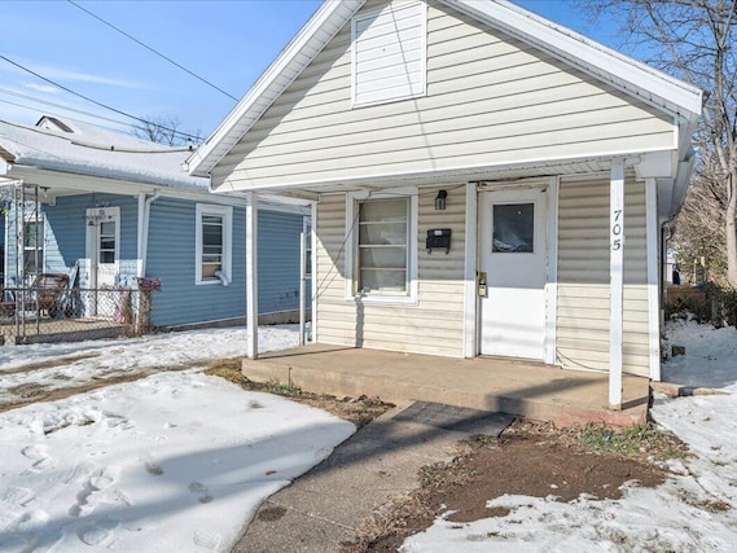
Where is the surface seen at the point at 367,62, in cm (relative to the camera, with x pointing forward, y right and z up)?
(583, -2, 234)

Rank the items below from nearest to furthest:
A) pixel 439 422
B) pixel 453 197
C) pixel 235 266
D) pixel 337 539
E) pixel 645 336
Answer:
pixel 337 539
pixel 439 422
pixel 645 336
pixel 453 197
pixel 235 266

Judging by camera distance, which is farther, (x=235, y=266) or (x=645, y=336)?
(x=235, y=266)

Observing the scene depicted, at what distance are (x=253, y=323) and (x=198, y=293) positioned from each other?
5529 mm

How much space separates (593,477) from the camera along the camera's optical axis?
3704 mm

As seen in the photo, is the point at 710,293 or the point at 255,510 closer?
the point at 255,510

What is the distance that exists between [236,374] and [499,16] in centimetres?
504

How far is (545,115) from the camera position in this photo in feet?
15.7

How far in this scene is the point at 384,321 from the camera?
749 centimetres

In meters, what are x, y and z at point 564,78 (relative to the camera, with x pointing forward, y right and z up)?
(4.72, 1.71, 1.74)

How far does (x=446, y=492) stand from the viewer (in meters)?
3.56

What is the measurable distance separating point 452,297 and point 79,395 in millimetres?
4529

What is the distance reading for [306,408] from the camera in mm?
5423

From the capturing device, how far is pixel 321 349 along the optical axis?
759cm

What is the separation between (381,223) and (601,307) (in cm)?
310

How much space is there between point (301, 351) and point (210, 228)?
236 inches

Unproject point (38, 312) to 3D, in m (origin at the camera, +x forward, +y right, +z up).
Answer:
(9.38, -5.91, -0.65)

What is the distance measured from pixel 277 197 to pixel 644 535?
6.18 meters

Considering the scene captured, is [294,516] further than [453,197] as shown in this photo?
No

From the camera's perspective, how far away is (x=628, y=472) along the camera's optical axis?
3.78 m

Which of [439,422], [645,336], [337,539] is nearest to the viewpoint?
[337,539]

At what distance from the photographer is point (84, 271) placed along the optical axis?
37.9ft

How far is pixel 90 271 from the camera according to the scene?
37.7ft
